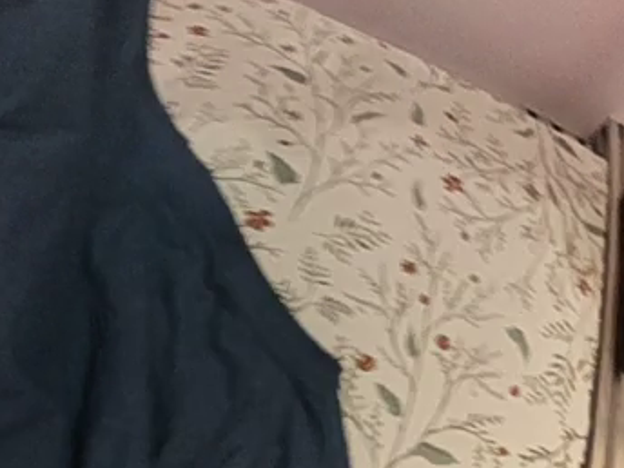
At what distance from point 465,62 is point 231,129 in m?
0.264

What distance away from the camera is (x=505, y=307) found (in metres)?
0.409

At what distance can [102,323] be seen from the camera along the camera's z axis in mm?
326

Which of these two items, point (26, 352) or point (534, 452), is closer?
point (26, 352)

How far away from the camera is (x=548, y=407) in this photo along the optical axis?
0.369 meters

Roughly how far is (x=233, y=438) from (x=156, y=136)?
21.2 centimetres

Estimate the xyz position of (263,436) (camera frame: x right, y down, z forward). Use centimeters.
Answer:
(-2.5, 10.6, 31.1)

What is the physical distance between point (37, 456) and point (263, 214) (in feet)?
0.680

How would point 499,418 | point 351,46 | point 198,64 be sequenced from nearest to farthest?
1. point 499,418
2. point 198,64
3. point 351,46

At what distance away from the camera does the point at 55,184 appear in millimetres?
361

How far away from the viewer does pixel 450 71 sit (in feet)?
1.858

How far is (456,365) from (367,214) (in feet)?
0.398

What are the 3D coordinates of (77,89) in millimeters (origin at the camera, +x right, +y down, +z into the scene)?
(-161, -102, 401)

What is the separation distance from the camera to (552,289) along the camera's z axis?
16.99 inches

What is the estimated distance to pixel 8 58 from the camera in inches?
15.34

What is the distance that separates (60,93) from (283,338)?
226 millimetres

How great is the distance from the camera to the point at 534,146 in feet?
1.747

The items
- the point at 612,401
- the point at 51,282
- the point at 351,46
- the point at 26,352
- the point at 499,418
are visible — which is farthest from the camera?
the point at 351,46

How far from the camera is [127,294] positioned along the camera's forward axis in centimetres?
34.1

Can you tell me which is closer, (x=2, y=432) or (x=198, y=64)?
(x=2, y=432)

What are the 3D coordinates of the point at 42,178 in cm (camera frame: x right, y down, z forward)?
(-16.7, -3.7, 36.0)

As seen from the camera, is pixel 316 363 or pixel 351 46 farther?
pixel 351 46

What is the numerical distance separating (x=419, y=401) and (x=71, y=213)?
0.780ft
